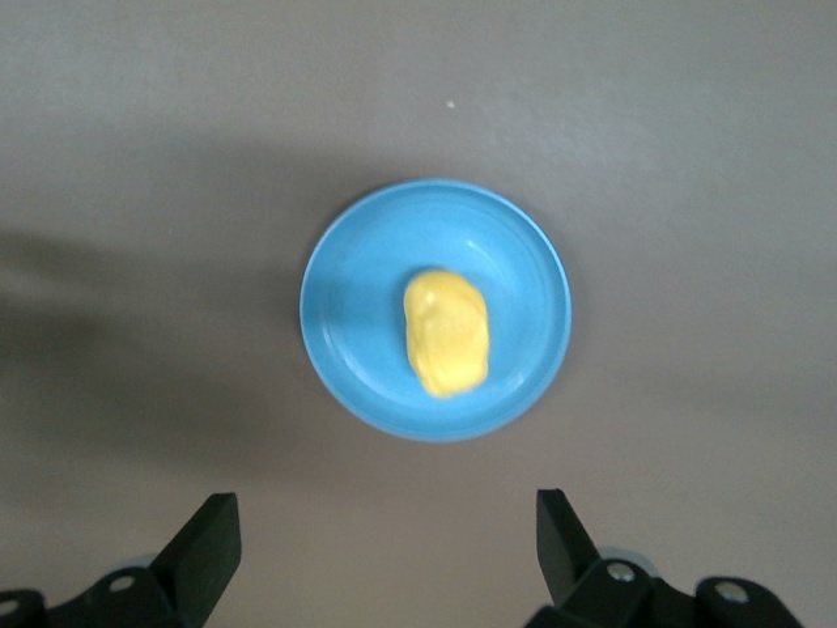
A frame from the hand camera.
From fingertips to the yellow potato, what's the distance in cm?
roughly 19.0 cm
